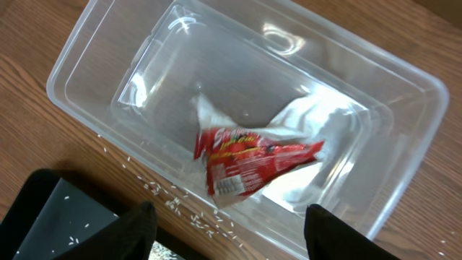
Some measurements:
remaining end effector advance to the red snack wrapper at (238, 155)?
about 4.8 inches
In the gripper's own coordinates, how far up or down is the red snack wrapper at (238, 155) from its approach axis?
down 1.9 inches
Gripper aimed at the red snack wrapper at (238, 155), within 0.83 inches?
nope
